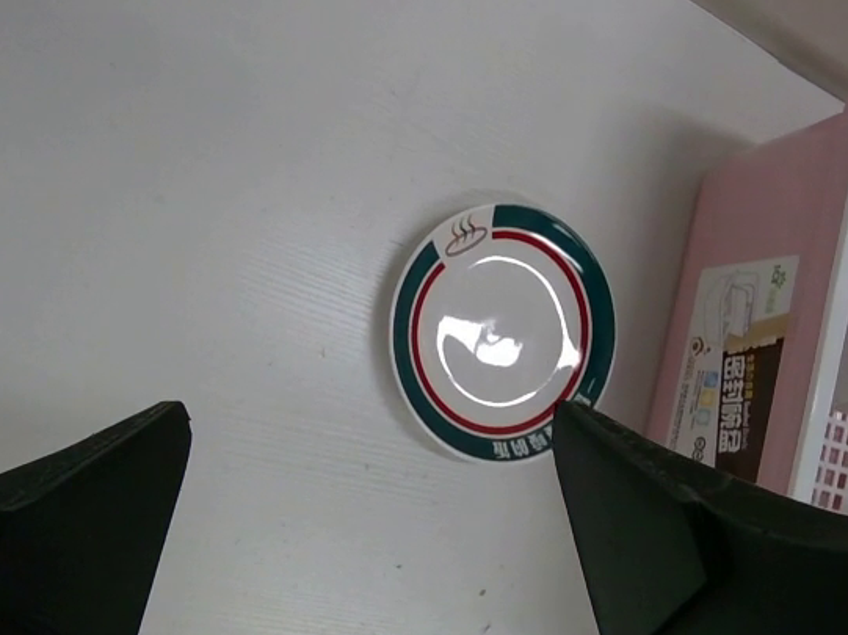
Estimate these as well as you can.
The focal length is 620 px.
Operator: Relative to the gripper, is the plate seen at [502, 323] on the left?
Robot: No.
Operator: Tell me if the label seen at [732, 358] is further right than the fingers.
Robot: Yes.
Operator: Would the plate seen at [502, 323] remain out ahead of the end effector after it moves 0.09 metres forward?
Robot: Yes.
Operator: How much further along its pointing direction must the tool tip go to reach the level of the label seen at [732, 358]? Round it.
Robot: Roughly 7 inches.
